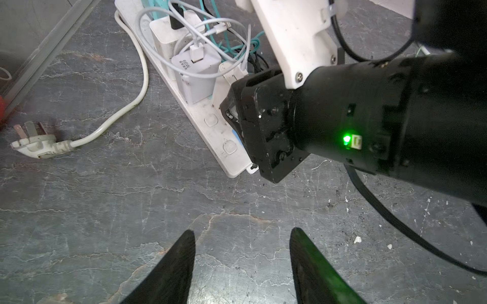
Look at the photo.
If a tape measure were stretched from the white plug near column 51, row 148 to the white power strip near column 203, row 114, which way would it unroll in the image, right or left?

Right.

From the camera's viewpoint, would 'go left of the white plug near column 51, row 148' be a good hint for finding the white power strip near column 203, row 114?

No.

